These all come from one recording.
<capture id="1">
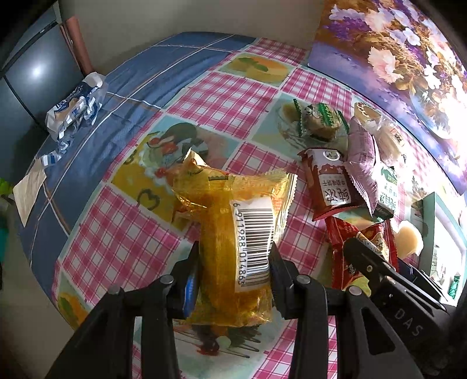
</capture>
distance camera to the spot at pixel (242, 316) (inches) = 3.4
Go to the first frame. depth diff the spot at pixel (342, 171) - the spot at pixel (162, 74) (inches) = -4.1
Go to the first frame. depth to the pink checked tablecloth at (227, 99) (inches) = 8.8
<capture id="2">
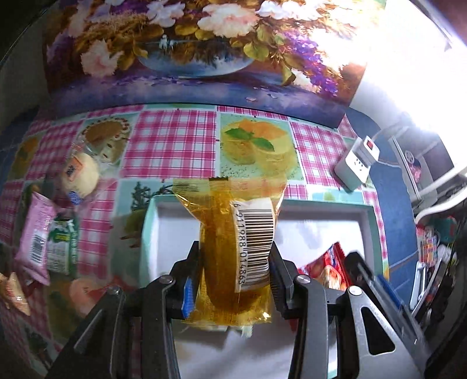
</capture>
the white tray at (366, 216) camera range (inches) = 8.5
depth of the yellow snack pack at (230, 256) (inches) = 3.4
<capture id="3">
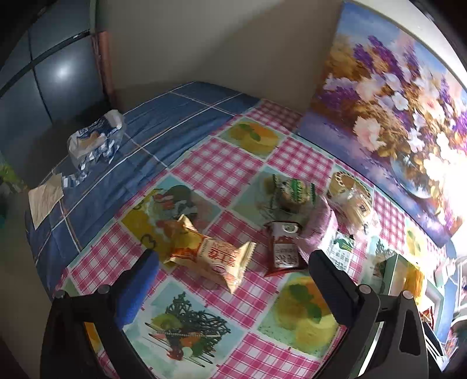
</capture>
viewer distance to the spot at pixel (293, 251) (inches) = 8.4
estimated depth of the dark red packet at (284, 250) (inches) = 8.4
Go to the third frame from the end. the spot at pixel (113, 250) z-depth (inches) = 6.0
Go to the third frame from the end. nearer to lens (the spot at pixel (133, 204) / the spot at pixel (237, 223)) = spot at pixel (237, 223)
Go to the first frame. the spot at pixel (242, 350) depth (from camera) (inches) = 4.7
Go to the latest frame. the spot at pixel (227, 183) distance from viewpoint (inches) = 11.6
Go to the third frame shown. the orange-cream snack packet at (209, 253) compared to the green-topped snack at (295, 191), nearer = orange-cream snack packet
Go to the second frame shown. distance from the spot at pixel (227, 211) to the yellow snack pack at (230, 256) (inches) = 0.9
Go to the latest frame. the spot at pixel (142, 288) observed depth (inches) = 3.1
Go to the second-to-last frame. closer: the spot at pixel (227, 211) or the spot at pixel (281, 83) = spot at pixel (227, 211)
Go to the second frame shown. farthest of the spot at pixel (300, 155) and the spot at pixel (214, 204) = spot at pixel (300, 155)
